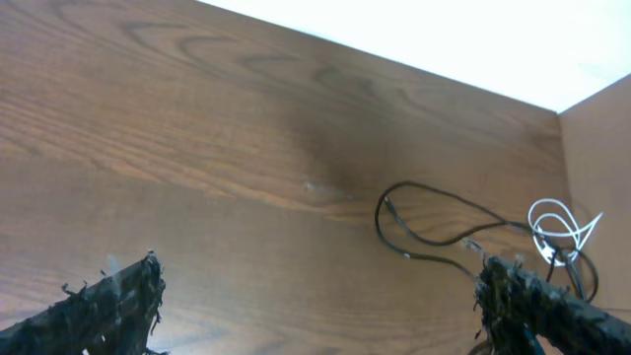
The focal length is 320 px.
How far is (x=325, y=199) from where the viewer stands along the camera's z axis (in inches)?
20.33

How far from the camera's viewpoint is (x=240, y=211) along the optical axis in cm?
47.8

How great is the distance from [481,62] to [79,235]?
73.4cm

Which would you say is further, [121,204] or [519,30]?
[519,30]

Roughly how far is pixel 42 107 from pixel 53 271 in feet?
0.78

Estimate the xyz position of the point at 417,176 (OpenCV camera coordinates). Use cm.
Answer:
(18.8, 0.0, 57.2)

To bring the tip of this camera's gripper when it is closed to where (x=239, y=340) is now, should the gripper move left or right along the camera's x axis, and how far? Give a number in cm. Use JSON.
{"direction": "left", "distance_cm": 9.7}

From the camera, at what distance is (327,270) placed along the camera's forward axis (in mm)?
480

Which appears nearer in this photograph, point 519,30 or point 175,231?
point 175,231

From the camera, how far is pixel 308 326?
447 mm

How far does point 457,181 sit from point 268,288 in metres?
0.39

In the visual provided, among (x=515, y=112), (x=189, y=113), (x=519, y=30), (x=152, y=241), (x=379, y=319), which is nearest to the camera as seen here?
(x=152, y=241)

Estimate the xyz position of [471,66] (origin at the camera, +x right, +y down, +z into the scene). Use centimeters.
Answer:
(31.8, -21.8, 63.3)

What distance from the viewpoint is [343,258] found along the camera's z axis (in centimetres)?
49.1

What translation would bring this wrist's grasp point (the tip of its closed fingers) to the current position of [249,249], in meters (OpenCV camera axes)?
(-0.090, 0.072, 0.368)

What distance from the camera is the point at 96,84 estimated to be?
19.30 inches

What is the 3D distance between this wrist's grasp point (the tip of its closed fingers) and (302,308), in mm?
390

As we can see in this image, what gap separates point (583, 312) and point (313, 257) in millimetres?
430

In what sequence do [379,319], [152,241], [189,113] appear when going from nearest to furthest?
1. [152,241]
2. [379,319]
3. [189,113]

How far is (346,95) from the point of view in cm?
59.5

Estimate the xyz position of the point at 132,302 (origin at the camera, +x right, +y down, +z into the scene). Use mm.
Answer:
(-45, 32, 80)

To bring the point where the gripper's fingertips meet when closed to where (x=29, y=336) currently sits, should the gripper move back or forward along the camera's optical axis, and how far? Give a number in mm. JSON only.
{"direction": "back", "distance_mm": 38}

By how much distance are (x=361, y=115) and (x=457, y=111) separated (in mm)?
215

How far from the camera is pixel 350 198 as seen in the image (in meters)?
0.53

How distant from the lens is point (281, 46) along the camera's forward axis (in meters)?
0.60

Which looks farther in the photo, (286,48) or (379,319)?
(286,48)

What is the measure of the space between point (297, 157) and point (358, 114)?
14.8 centimetres
